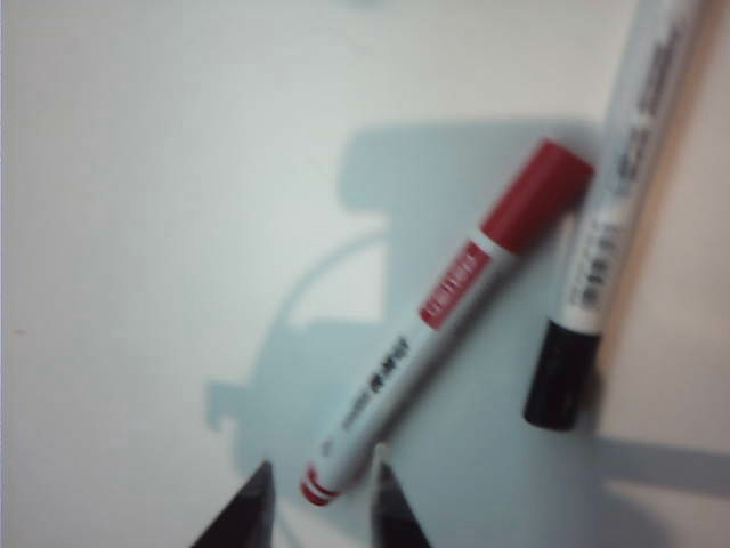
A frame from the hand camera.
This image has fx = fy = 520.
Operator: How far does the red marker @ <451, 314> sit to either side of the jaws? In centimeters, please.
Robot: right 3.1
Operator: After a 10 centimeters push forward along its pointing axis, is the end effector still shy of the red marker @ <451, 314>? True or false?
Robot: False
